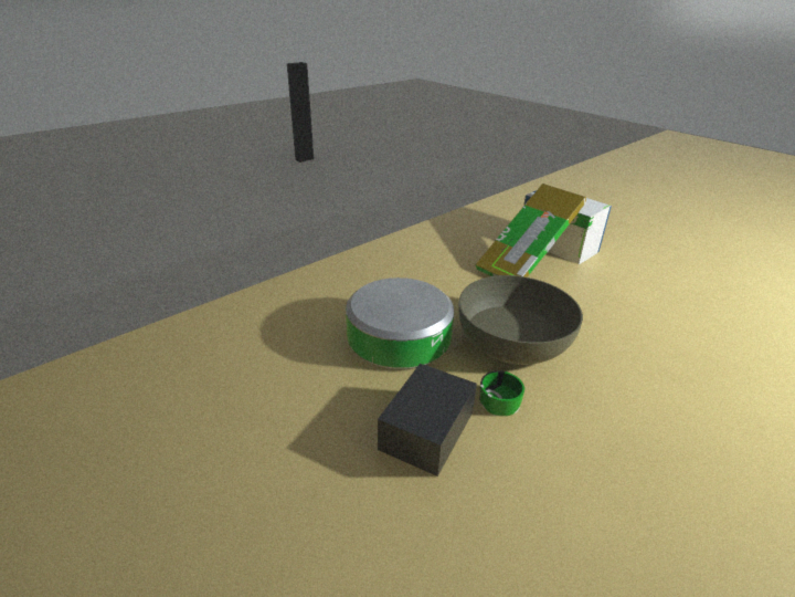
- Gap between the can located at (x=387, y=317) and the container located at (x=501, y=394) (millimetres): 42 mm
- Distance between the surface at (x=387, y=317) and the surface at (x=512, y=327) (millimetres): 110 mm
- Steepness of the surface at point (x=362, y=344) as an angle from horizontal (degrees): 90 degrees
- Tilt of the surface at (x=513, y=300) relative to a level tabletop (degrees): 59 degrees
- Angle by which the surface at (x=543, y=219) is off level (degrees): 31 degrees
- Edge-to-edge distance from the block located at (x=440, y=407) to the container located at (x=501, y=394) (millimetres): 9 mm
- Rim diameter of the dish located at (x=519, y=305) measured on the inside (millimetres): 93 mm
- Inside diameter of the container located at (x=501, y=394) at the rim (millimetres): 27 mm
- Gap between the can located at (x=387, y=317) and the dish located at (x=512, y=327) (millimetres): 4 mm
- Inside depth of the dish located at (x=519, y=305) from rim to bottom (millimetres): 26 mm
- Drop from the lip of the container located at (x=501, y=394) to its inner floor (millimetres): 11 mm
